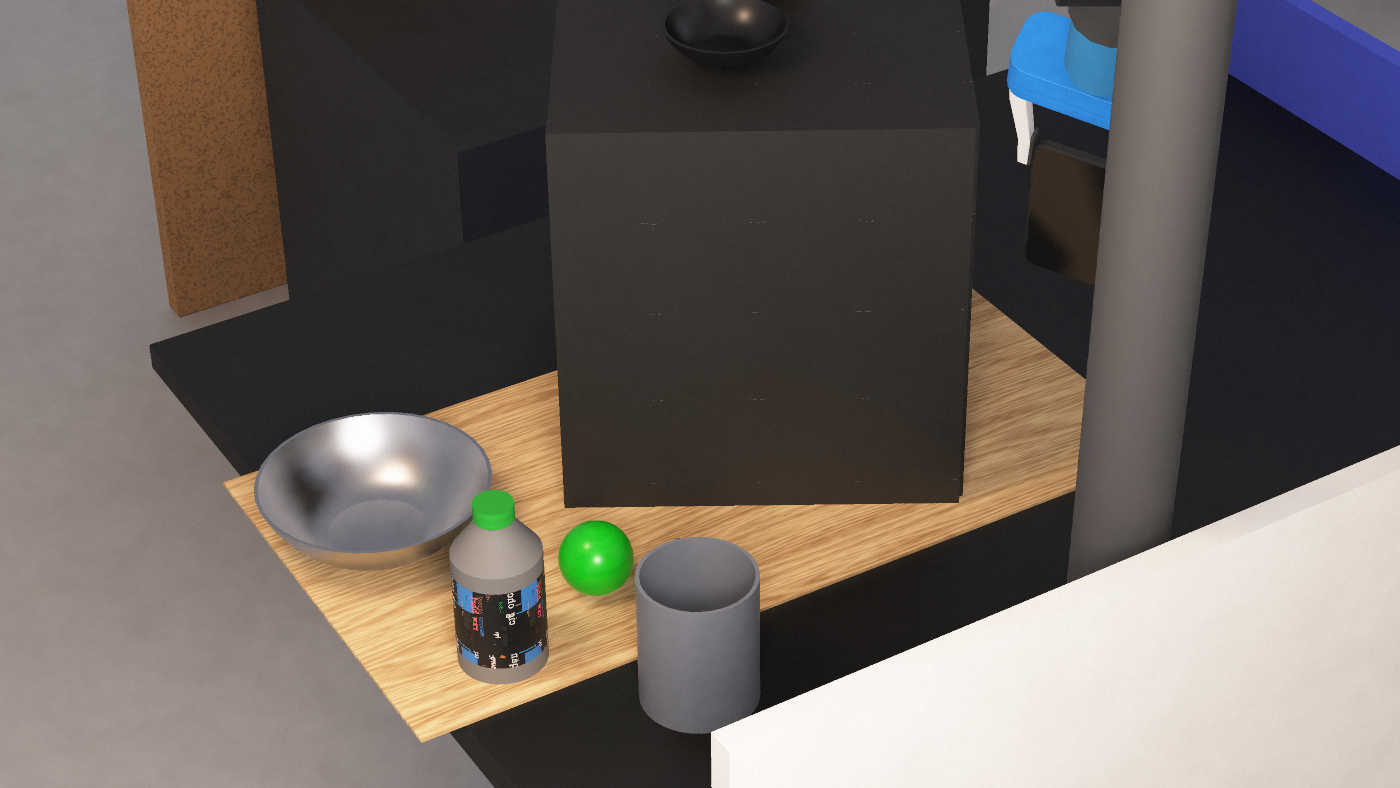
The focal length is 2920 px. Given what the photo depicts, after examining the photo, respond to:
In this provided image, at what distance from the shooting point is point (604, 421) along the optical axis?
2.235 meters

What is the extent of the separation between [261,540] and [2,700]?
40.0 cm

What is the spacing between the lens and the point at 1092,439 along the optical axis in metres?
1.787

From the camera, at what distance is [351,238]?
141.65 inches

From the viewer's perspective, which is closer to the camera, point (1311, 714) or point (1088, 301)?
point (1311, 714)

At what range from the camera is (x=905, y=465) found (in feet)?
7.414

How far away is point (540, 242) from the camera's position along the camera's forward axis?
2.611 meters

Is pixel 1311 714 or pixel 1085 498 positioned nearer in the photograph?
pixel 1085 498

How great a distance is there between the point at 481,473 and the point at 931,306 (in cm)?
37.1

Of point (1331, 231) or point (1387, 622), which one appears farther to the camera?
point (1331, 231)

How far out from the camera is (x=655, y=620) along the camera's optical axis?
2.022 meters

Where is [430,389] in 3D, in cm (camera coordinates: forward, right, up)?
(242.4, -22.4, 0.4)

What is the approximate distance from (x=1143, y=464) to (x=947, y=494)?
1.646 feet

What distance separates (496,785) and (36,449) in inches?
75.18

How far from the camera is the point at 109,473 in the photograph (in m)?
3.765

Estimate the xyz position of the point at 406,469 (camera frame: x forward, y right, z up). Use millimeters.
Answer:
(2299, -231, -59)

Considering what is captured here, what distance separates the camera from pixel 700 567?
2089mm

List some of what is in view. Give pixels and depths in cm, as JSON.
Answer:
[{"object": "mug", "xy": [698, 649], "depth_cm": 202.3}, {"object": "bowl", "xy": [372, 489], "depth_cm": 229.6}]
